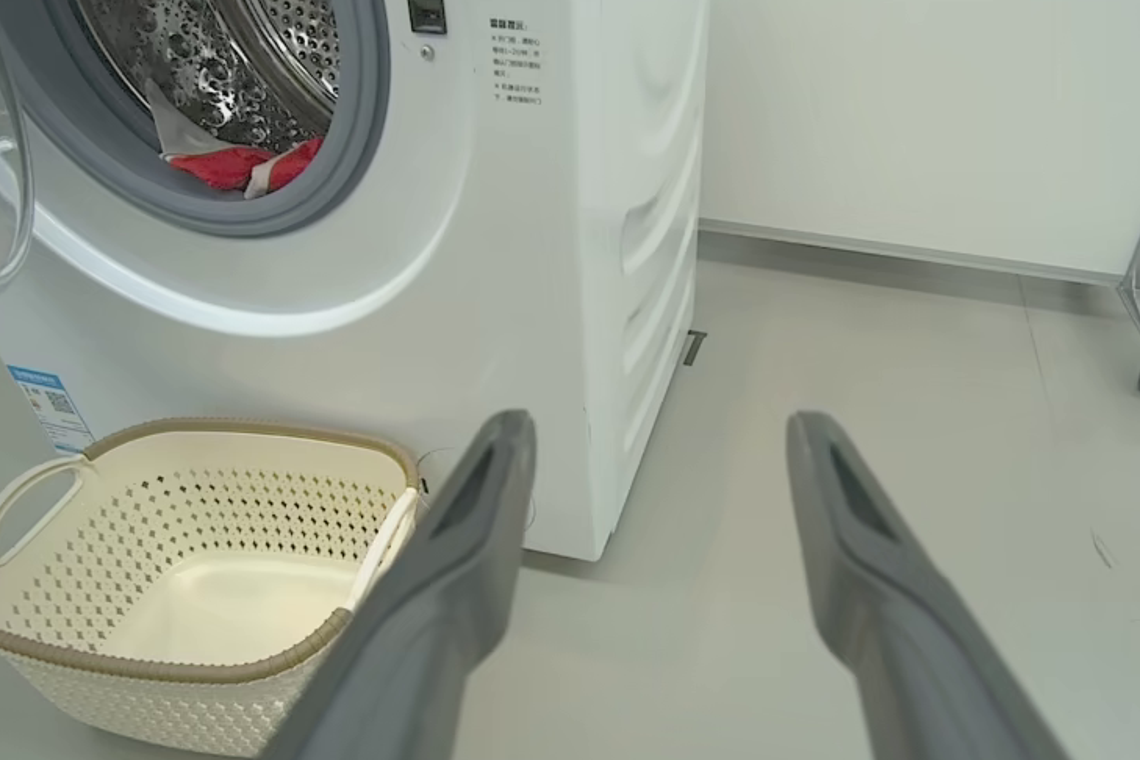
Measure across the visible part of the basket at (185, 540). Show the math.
Real size ≈ 24.8 cm
Edges: (67, 712), (266, 424)
Size in pixels = √((266 − 67)² + (712 − 424)²) = 350 px
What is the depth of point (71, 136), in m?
0.565
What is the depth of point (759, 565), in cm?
72.6
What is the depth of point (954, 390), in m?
0.940
